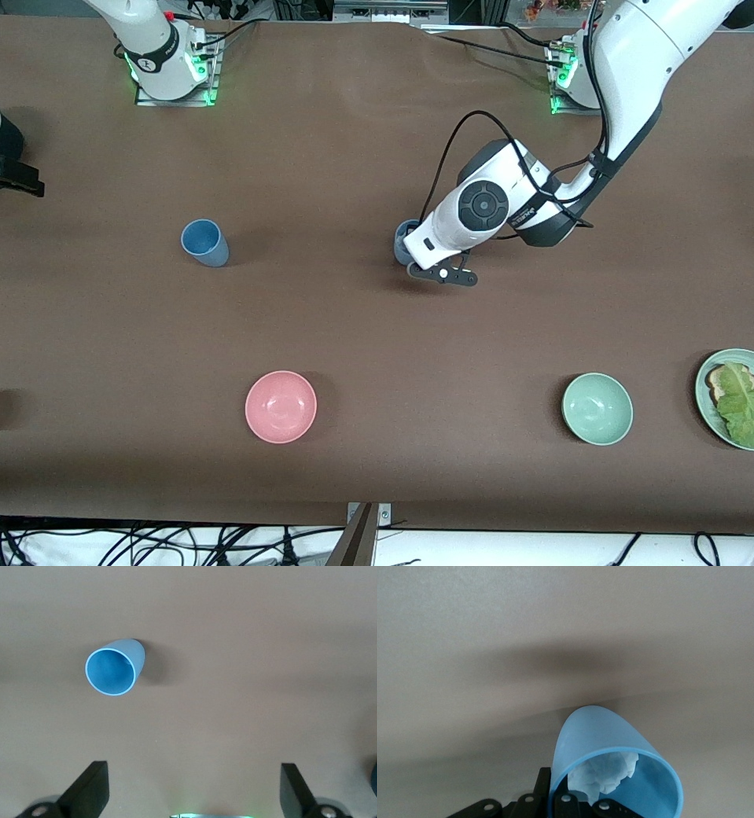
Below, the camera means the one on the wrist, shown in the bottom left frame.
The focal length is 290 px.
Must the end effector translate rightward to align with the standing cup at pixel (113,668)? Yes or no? no
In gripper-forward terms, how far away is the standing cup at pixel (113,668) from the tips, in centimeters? about 35.4 cm
